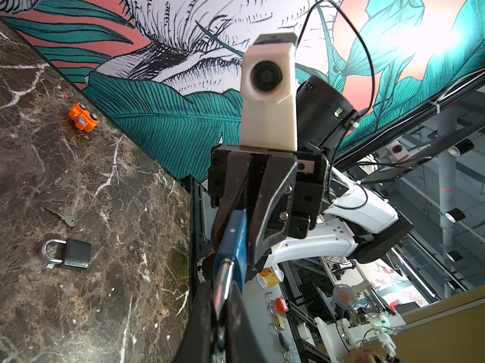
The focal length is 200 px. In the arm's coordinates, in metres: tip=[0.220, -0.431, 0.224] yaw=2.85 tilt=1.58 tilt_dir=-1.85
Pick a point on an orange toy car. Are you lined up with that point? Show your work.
Orange toy car: at (87, 120)
Where the gripper would land if it went straight down: below the image
Error right in the image ~ -0.154 m
Error up in the image ~ 0.309 m
Image right, in the arm's axes = (cos(yaw), sin(yaw)) = (cos(2.85), sin(2.85)) = (-0.958, 0.287)
Image up, in the arm's axes = (-sin(yaw), cos(yaw)) = (-0.287, -0.958)
Move = error right * image right + error up * image up = -0.154 * (-0.958, 0.287) + 0.309 * (-0.287, -0.958) = (0.059, -0.340) m
Goal = tip + move = (0.220, -0.431) + (0.059, -0.340) = (0.279, -0.771) m
Distance to move = sqrt(0.059**2 + (-0.340)**2) = 0.345 m
Lined up (within 0.02 m)? 0.345 >= 0.02, so no
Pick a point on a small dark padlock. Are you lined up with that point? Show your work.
Small dark padlock: at (76, 254)
Where the gripper would land if it went straight down: below the image
Error right in the image ~ -0.031 m
Error up in the image ~ 0.120 m
Image right, in the arm's axes = (cos(yaw), sin(yaw)) = (cos(2.85), sin(2.85)) = (-0.958, 0.287)
Image up, in the arm's axes = (-sin(yaw), cos(yaw)) = (-0.287, -0.958)
Move = error right * image right + error up * image up = -0.031 * (-0.958, 0.287) + 0.120 * (-0.287, -0.958) = (-0.005, -0.124) m
Goal = tip + move = (0.220, -0.431) + (-0.005, -0.124) = (0.215, -0.555) m
Distance to move = sqrt((-0.005)**2 + (-0.124)**2) = 0.124 m
Lined up (within 0.02 m)? 0.124 >= 0.02, so no
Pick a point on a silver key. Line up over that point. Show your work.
Silver key: at (70, 221)
Where the gripper would land if it went straight down: below the image
Error right in the image ~ -0.060 m
Error up in the image ~ 0.156 m
Image right, in the arm's axes = (cos(yaw), sin(yaw)) = (cos(2.85), sin(2.85)) = (-0.958, 0.287)
Image up, in the arm's axes = (-sin(yaw), cos(yaw)) = (-0.287, -0.958)
Move = error right * image right + error up * image up = -0.060 * (-0.958, 0.287) + 0.156 * (-0.287, -0.958) = (0.013, -0.167) m
Goal = tip + move = (0.220, -0.431) + (0.013, -0.167) = (0.233, -0.598) m
Distance to move = sqrt(0.013**2 + (-0.167)**2) = 0.168 m
Lined up before moving (within 0.02 m)? 0.168 >= 0.02, so no
